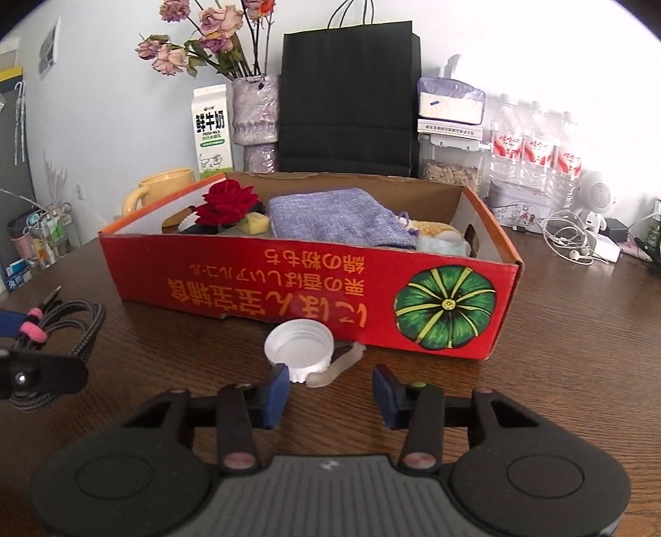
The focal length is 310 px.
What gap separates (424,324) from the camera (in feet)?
0.585

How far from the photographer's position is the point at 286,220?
9.76 inches

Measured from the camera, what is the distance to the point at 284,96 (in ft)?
1.598

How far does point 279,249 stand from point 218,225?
0.118m

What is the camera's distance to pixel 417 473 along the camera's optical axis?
0.053 metres

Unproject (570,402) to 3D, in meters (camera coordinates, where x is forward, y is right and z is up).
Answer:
(0.152, 0.161, -0.070)

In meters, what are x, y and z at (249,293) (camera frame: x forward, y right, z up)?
(0.203, -0.056, 0.003)

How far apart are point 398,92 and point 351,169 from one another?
6.54 inches

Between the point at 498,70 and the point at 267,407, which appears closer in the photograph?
the point at 267,407

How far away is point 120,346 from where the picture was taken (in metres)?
0.200

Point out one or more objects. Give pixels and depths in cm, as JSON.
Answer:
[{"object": "white cap", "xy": [298, 345], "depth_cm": 18.7}]

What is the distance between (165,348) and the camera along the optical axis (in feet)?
0.659

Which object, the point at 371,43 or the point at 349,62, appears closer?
the point at 371,43

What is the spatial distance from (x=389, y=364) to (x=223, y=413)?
0.136 meters

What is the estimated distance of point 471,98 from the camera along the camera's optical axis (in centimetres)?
35.5

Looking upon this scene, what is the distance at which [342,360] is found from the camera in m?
0.188

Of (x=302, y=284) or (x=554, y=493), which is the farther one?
(x=302, y=284)

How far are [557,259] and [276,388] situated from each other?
0.410m
